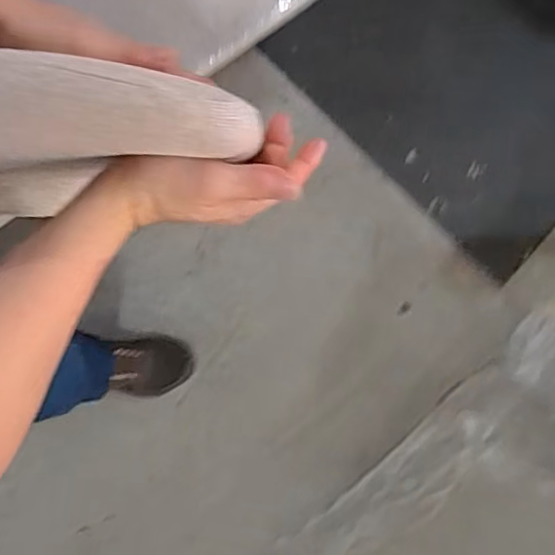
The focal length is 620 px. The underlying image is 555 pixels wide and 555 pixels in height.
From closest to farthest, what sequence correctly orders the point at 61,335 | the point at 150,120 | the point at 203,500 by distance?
the point at 150,120, the point at 61,335, the point at 203,500

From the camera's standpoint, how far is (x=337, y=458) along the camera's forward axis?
1270mm

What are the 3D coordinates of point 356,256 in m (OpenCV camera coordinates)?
(0.157, -0.060, 1.350)

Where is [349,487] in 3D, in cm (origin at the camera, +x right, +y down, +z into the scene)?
(11.4, 35.2, 125.5)

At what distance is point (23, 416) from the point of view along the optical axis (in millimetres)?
381

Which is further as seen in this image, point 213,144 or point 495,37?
point 495,37

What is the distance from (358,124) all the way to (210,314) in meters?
0.545

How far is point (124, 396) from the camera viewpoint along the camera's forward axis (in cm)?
130.1

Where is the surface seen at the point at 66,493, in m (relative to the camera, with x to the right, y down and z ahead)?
(-0.409, 0.388, 1.248)

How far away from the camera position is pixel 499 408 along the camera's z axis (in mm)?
1272

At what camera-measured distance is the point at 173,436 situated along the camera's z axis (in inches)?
50.59

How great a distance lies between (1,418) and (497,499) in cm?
116.9

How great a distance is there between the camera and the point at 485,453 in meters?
1.291

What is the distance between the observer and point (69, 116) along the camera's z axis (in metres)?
0.336

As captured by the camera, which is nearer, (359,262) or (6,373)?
(6,373)

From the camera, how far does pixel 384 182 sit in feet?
4.364

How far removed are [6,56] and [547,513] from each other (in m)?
1.291

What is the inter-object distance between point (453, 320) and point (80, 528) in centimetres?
80.2

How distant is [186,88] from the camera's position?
35.2 centimetres

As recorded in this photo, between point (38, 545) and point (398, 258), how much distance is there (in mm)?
866

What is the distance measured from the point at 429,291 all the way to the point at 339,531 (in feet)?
1.530

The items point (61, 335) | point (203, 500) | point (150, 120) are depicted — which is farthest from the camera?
point (203, 500)

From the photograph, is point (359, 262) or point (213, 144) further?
point (359, 262)
